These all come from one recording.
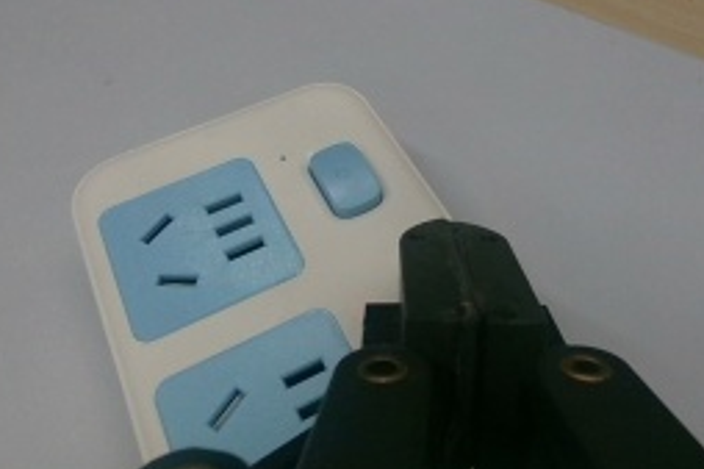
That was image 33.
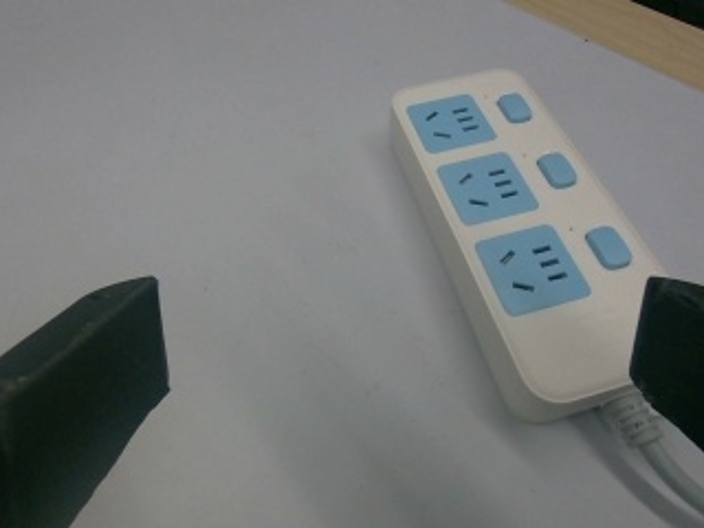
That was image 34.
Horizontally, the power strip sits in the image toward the right.
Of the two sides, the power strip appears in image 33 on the left.
